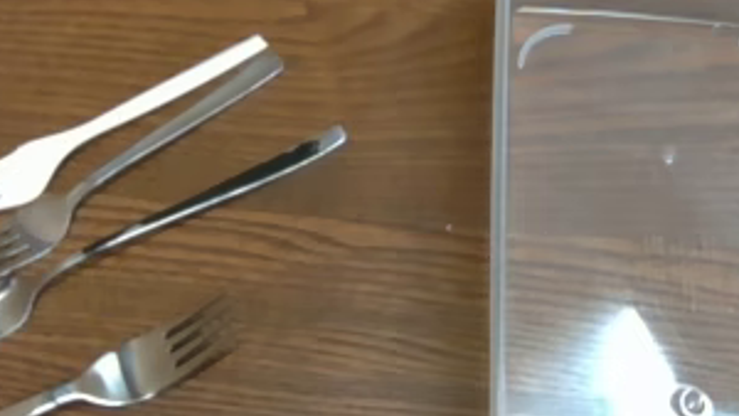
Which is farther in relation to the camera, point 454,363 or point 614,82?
point 614,82

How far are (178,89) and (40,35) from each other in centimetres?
7.8

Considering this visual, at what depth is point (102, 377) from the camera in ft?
1.077

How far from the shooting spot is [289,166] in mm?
373

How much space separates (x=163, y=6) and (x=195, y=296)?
0.160 m

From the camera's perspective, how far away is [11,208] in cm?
36.6

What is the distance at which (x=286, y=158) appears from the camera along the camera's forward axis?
375 mm

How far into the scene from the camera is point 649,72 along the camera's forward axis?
39.2 cm

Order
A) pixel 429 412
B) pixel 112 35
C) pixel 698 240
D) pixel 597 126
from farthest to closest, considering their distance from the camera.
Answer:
pixel 112 35 → pixel 597 126 → pixel 698 240 → pixel 429 412

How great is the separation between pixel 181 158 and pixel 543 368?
0.187 metres

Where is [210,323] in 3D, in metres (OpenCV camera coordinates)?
(-0.064, 0.048, 0.340)

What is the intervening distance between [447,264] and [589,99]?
0.375 feet

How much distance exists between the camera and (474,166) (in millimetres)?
370

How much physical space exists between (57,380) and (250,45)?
177 mm

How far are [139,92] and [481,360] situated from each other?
0.205 meters

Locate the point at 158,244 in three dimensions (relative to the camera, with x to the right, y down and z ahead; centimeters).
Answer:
(-8.9, 1.6, 35.8)

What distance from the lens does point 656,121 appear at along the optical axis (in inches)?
14.85

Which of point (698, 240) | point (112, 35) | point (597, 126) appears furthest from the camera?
point (112, 35)

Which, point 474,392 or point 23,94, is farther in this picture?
point 23,94

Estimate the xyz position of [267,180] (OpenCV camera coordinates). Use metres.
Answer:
(-0.045, -0.012, 0.370)

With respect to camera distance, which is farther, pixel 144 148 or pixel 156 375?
pixel 144 148

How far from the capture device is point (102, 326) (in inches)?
13.48

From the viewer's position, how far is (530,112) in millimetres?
383
